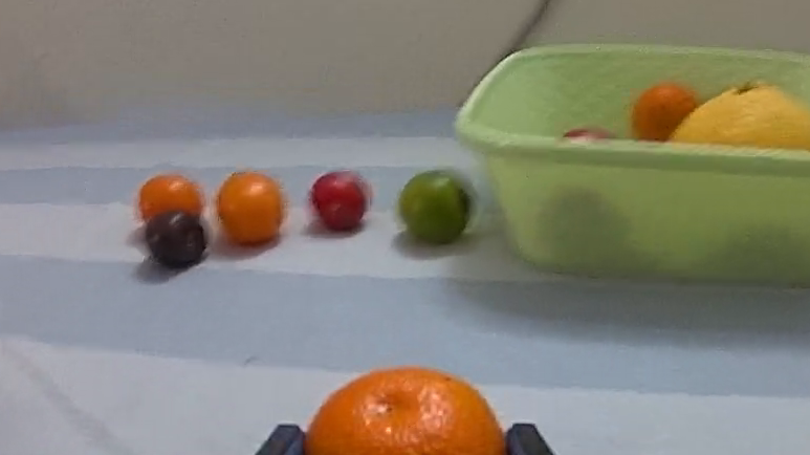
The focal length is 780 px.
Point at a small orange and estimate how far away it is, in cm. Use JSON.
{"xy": [248, 202], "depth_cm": 31.9}
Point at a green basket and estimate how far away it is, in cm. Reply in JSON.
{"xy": [766, 216], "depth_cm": 23.9}
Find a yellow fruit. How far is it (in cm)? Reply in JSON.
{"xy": [748, 116], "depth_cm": 25.2}
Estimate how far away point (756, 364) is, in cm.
22.0
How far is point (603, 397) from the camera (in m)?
0.216
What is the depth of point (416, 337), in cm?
25.3
